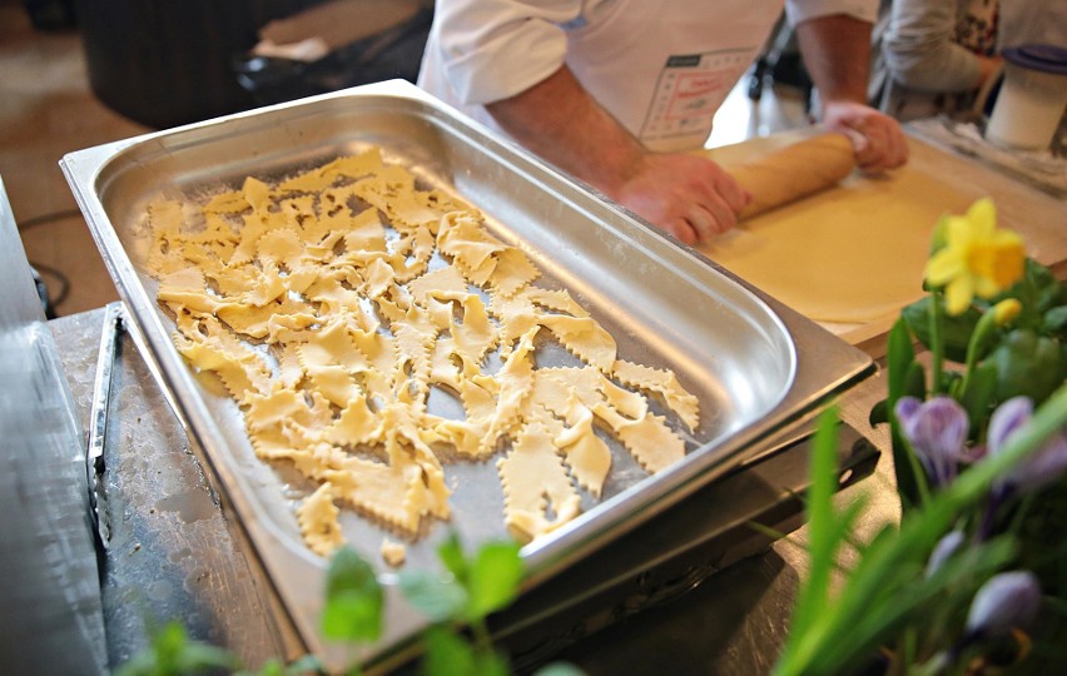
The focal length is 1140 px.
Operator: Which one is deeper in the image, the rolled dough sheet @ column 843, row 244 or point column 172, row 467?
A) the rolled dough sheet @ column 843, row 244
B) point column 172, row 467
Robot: A
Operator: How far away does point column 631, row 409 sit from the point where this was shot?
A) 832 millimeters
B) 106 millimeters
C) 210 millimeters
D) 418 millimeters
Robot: A
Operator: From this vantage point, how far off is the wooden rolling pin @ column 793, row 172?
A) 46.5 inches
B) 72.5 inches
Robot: A
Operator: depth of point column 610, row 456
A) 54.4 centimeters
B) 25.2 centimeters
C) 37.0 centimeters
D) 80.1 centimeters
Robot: D
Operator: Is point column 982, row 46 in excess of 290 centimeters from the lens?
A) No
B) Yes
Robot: A
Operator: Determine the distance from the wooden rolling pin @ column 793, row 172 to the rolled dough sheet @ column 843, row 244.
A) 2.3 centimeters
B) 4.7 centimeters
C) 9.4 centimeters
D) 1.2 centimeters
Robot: C
